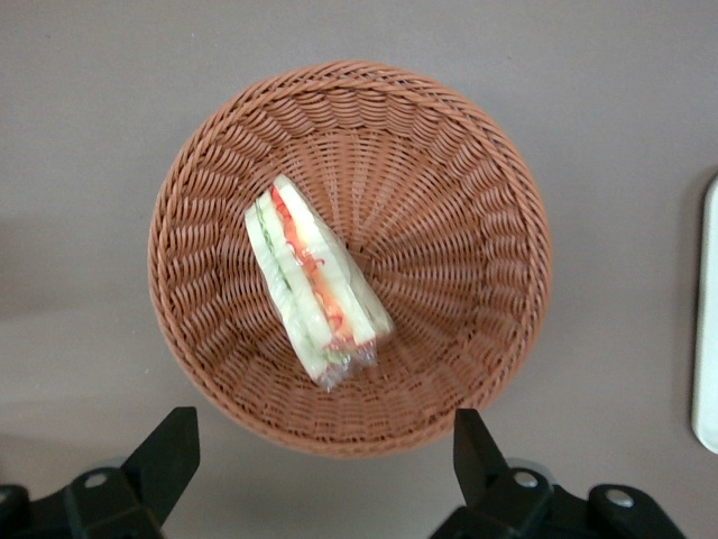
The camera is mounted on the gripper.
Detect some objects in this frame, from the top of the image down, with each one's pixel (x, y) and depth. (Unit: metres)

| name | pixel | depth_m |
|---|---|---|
| brown wicker basket | [441, 213] | 0.343 |
| wrapped sandwich | [333, 321] | 0.252 |

